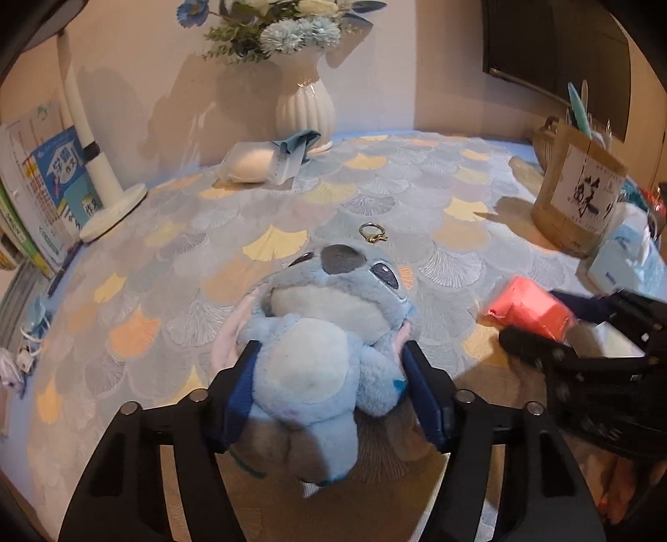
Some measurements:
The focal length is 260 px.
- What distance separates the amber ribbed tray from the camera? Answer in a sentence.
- This image doesn't seem to have an amber ribbed tray in it.
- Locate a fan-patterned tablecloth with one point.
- (375, 187)
